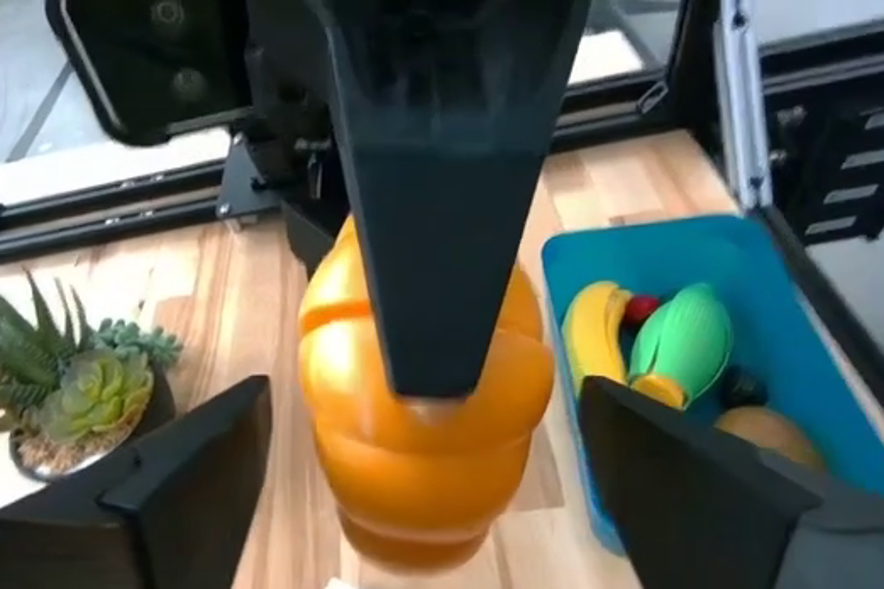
<question>One person says the yellow banana at x=596, y=307 is left of the spiky plant at x=119, y=335 in the camera view; another says right. Which word did the correct person use: right or left?</question>
<answer>right</answer>
<question>Asked which side of the small orange plastic toy fruit at x=424, y=473 the yellow banana at x=596, y=307 is on, which answer would be the truth, left or right?</question>
<answer>right</answer>
<question>If the spiky plant at x=119, y=335 is nudged a bit to the left in the camera view, does the horizontal gap between it and the small orange plastic toy fruit at x=424, y=473 shrink?</question>
<answer>no</answer>
<question>If the camera fired its flash, would the yellow banana at x=596, y=307 catch less of that light than the small orange plastic toy fruit at x=424, y=473?</question>
<answer>yes</answer>
